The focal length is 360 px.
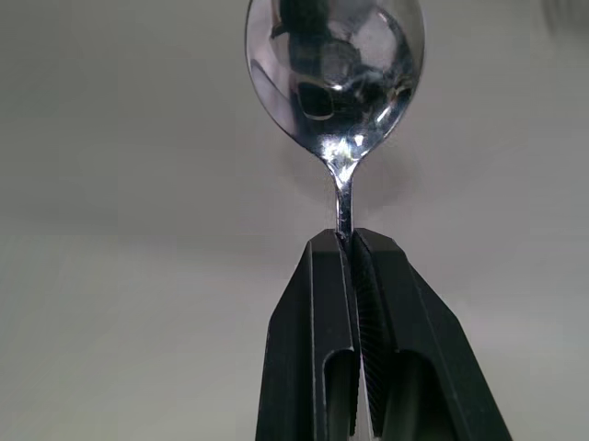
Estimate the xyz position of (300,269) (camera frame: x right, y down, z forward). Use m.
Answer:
(0.002, 0.010, 0.077)

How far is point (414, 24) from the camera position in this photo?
0.09 meters

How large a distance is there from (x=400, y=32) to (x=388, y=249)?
0.06 meters

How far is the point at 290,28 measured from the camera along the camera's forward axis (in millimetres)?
90

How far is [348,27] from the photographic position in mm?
89

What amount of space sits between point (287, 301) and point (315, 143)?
46 millimetres

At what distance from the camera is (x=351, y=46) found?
9.1 centimetres

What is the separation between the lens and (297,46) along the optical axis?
0.09 meters

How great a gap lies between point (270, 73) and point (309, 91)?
0.01 m

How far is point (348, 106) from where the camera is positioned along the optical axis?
0.312 feet

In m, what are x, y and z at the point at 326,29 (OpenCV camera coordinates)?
(0.009, -0.047, 0.089)

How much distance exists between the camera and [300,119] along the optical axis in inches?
3.80

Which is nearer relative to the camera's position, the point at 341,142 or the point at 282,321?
the point at 282,321

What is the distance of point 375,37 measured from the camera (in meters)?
0.09

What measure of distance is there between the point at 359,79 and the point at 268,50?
0.03m

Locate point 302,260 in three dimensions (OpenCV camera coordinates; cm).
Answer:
(0.3, 0.9, 8.0)

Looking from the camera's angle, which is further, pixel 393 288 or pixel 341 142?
pixel 341 142

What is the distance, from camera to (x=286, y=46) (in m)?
0.09

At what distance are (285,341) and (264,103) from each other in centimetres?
6.4
